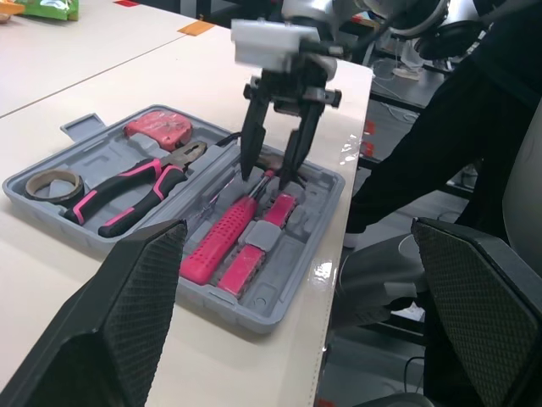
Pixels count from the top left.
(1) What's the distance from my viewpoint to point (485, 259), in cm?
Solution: 7.1
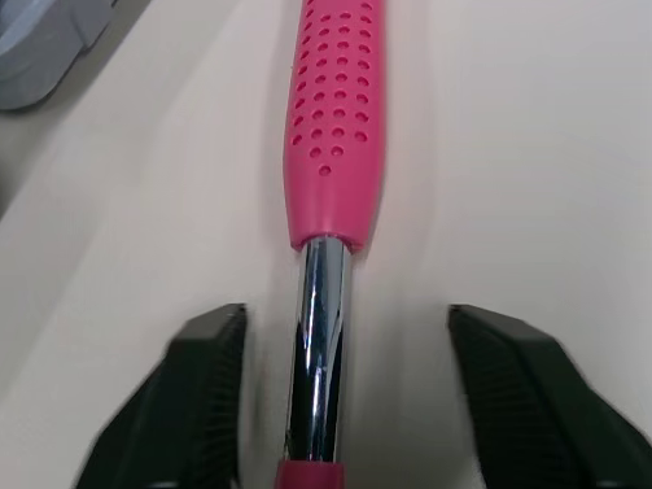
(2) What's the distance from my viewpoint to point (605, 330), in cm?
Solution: 9.4
